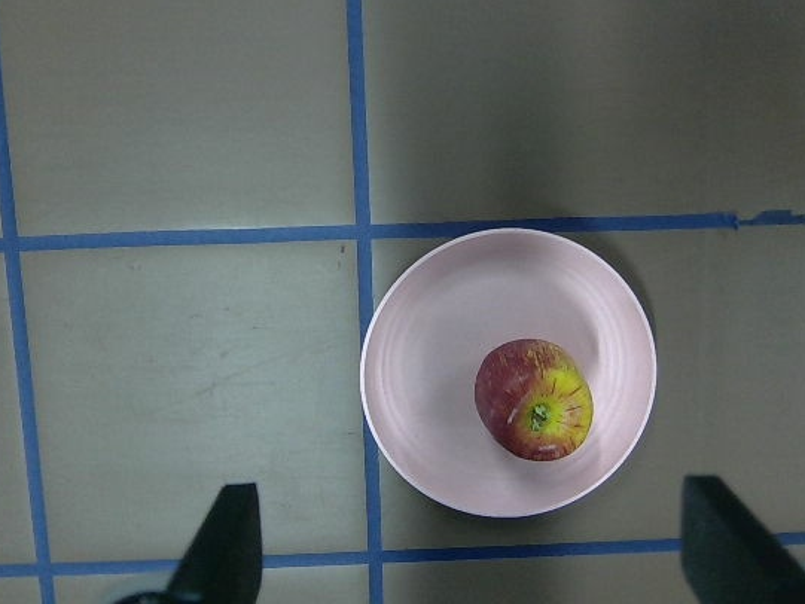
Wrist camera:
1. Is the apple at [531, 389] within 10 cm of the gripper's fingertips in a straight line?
No
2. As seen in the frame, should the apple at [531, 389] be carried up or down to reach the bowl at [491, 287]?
Up
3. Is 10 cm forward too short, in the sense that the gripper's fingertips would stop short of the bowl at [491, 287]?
Yes
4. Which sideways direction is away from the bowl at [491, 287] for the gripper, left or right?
Left
